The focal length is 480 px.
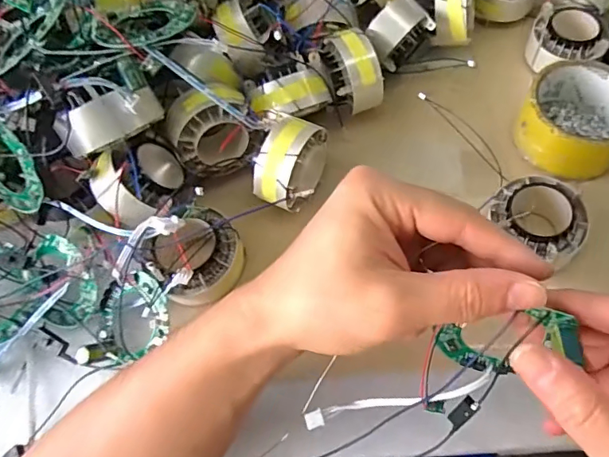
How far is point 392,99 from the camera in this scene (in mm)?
413

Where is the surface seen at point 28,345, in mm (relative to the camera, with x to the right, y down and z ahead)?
(-187, 80, 355)

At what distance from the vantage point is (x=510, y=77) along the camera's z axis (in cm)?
41.5

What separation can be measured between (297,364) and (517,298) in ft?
0.549

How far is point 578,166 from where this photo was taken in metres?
0.344

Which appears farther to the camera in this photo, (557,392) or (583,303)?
(583,303)

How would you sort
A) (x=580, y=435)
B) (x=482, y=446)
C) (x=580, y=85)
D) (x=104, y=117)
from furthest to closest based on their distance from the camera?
(x=580, y=85) > (x=104, y=117) > (x=482, y=446) > (x=580, y=435)

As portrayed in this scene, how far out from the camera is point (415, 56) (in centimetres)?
43.7

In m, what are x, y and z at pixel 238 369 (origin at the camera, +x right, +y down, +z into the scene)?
(-0.030, 0.067, 0.235)

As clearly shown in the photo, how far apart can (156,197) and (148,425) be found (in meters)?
0.165

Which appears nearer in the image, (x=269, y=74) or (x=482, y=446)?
(x=482, y=446)

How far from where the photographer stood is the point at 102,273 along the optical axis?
1.120 ft

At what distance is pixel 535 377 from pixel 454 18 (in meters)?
0.323

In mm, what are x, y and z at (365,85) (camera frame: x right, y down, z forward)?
(49, -113, 367)

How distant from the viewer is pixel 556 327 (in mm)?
213

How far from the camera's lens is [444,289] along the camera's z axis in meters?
0.196

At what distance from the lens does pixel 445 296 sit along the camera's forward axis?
0.195m

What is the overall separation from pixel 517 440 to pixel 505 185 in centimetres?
16.9

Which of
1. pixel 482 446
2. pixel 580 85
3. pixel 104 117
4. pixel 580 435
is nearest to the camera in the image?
pixel 580 435

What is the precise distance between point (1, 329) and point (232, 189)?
181 mm

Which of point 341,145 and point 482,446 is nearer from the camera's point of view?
point 482,446

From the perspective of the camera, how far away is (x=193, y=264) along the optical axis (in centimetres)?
31.9

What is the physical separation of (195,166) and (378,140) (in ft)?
0.491
